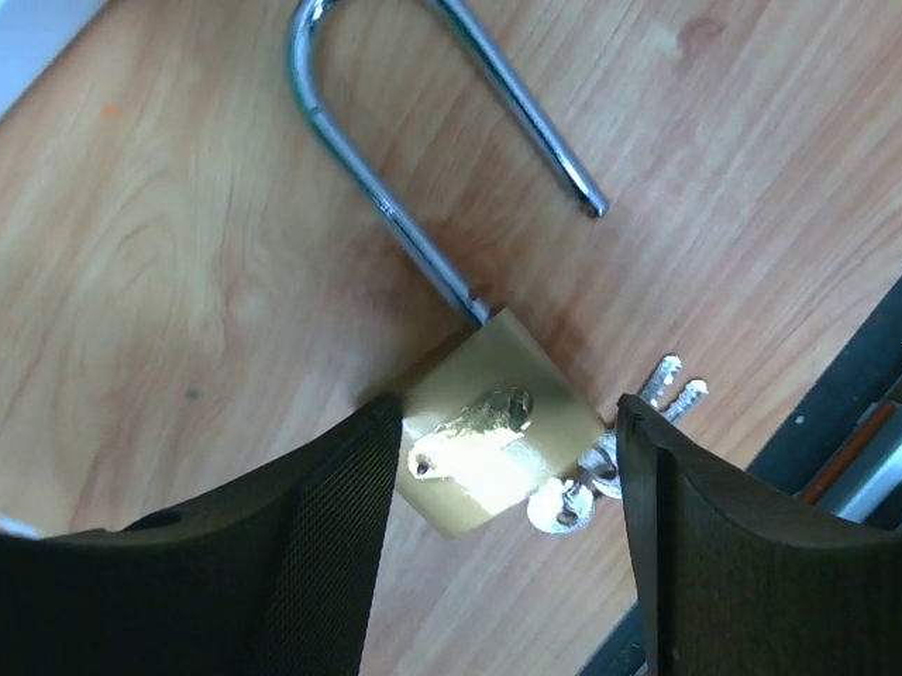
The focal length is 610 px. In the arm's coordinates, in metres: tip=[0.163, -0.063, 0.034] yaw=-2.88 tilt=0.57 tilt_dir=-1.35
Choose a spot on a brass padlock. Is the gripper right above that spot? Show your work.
Brass padlock: pixel (501, 423)
Where the gripper would land: (510, 403)
Gap right in the picture ≈ -0.003 m
Gap up in the picture ≈ -0.006 m
Picture right, in the arm's axes = (cos(yaw), sin(yaw)) = (cos(-2.88), sin(-2.88)) = (-0.966, -0.259)
Picture up, in the arm's axes = (-sin(yaw), cos(yaw)) = (0.259, -0.966)
Move = gap right × picture right + gap up × picture up = -0.003 × (-0.966, -0.259) + (-0.006) × (0.259, -0.966) = (0.001, 0.007) m
Target = tip + move = (0.163, -0.063) + (0.001, 0.007) = (0.164, -0.056) m
Distance to move = √(0.001² + 0.007²) = 0.007 m
Lined up (within 0.02 m)? 0.007 < 0.02, so yes
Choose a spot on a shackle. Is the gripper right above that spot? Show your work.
Shackle: pixel (558, 147)
Where the gripper would land: (510, 403)
Gap right in the picture ≈ 0.013 m
Gap up in the picture ≈ 0.063 m
Picture right, in the arm's axes = (cos(yaw), sin(yaw)) = (cos(-2.88), sin(-2.88)) = (-0.966, -0.259)
Picture up, in the arm's axes = (-sin(yaw), cos(yaw)) = (0.259, -0.966)
Move = gap right × picture right + gap up × picture up = 0.013 × (-0.966, -0.259) + 0.063 × (0.259, -0.966) = (0.004, -0.064) m
Target = tip + move = (0.163, -0.063) + (0.004, -0.064) = (0.167, -0.127) m
Distance to move = √(0.004² + (-0.064)²) = 0.064 m
Lined up (within 0.02 m)? 0.064 ≥ 0.02, so no
